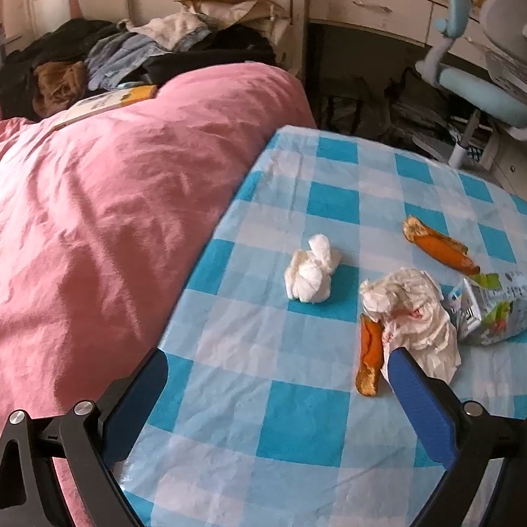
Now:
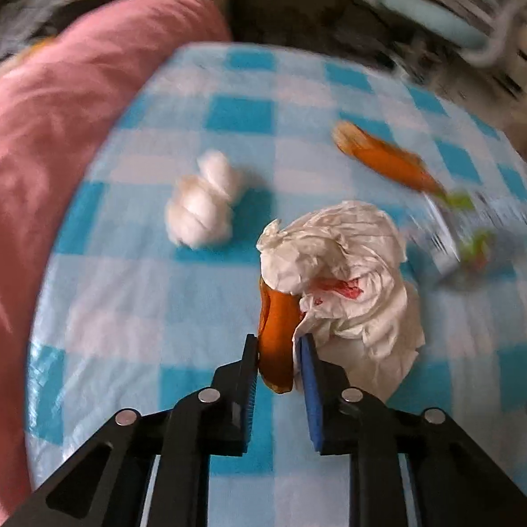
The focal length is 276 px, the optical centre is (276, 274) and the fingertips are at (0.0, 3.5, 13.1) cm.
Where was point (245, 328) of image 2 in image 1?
[336, 361]
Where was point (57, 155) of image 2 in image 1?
[187, 210]
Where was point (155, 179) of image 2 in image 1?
[271, 246]
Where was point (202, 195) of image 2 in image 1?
[312, 266]
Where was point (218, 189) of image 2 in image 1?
[321, 262]
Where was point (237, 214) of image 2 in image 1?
[333, 281]
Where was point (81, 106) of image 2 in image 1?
[203, 171]
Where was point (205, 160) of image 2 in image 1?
[312, 239]
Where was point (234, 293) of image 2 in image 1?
[330, 336]
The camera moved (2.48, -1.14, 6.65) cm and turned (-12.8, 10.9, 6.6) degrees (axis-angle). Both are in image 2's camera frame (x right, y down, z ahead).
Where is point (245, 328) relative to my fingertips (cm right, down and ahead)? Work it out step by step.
Same point in image 1: (336, 361)
Lens distortion: too large to triangulate
Depth by eye ≈ 13.4 cm
Right of the camera = (x - centre x) * depth / focal length = (245 - 276) * 13.4 / 276 = -1.5 cm
Down from the camera = (y - centre y) * depth / focal length = (328 - 274) * 13.4 / 276 = 2.6 cm
Offset = (right, down, depth) - fingertips = (-1.5, 2.6, 13.4) - (0.0, 3.5, 13.1) = (-1.5, -0.9, 0.3) cm
Between the fingers? maybe
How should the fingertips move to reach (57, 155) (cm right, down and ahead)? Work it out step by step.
Same point in image 1: (187, 210)
Lens distortion: too large to triangulate
Depth by eye ≈ 14.0 cm
Right of the camera ≈ -16.1 cm
Down from the camera ≈ -8.7 cm
Offset = (right, down, depth) - fingertips = (-16.1, -8.7, 14.0) - (0.0, 3.5, 13.1) = (-16.1, -12.2, 0.9) cm
Between the fingers? no
